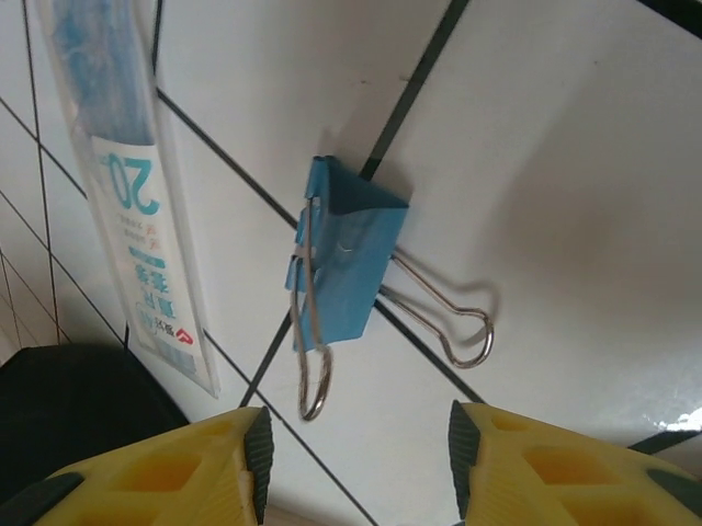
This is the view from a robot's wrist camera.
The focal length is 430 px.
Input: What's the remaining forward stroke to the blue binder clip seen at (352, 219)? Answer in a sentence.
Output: The remaining forward travel before the fingers are even with the blue binder clip seen at (352, 219) is 0.036 metres.
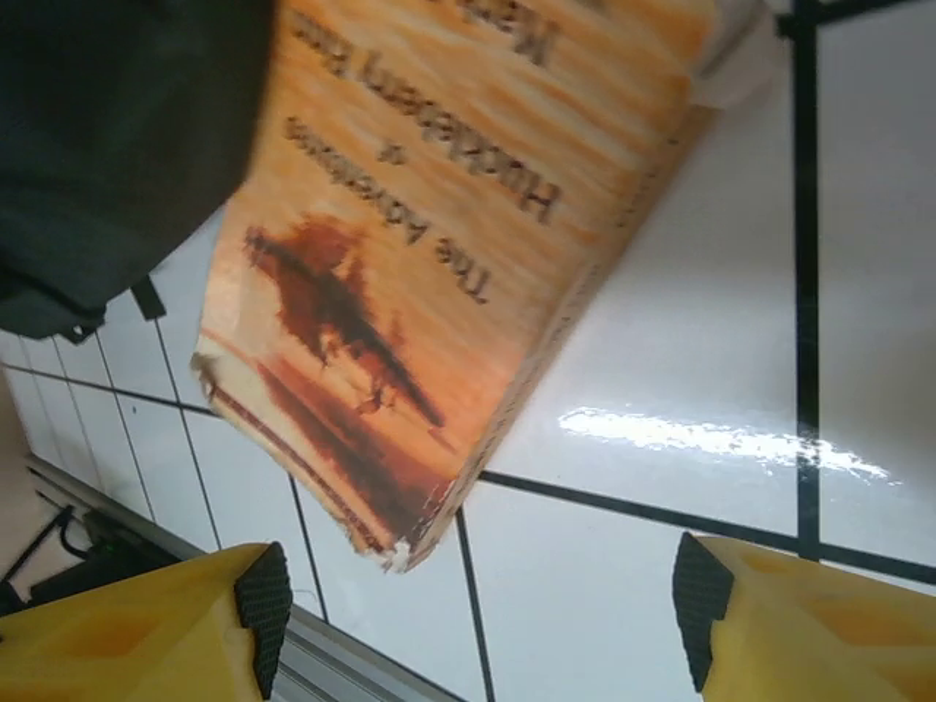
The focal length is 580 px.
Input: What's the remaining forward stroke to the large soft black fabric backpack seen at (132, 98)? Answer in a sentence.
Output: The remaining forward travel before the fingers are even with the large soft black fabric backpack seen at (132, 98) is 0.089 metres.
